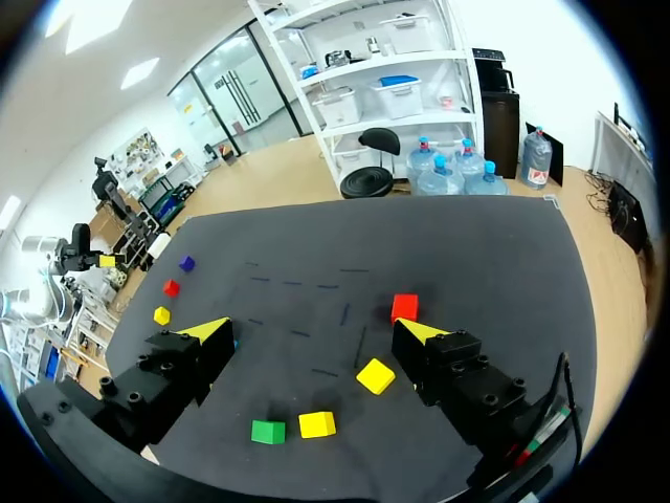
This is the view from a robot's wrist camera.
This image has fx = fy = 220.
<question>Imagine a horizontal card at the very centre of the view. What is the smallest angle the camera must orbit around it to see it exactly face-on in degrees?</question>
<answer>45°.</answer>
